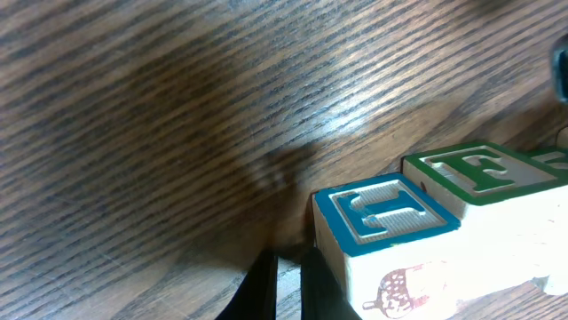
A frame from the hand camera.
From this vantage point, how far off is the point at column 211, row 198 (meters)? 0.083
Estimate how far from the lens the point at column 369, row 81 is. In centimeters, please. 7.8
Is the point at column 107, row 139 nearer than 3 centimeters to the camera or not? No
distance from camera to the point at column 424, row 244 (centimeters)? 6.5
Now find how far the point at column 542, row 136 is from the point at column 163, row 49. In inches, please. 4.8
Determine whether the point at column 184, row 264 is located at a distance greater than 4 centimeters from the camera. Yes
